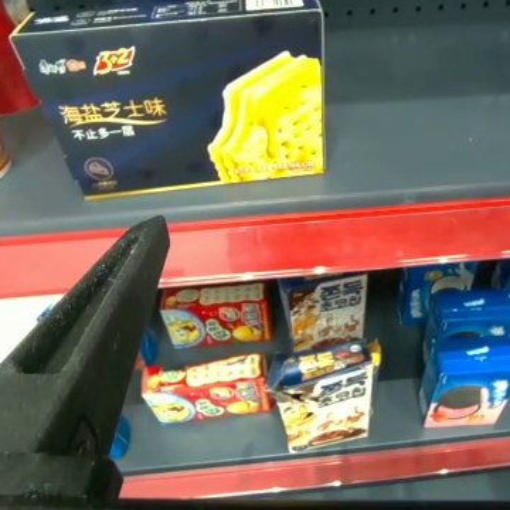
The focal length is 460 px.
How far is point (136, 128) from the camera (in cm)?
26.9
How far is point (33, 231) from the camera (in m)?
0.290
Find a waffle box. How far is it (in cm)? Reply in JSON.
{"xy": [177, 85], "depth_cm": 25.4}
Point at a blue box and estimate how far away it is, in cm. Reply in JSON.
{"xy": [427, 281], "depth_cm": 64.9}
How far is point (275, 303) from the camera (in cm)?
71.6
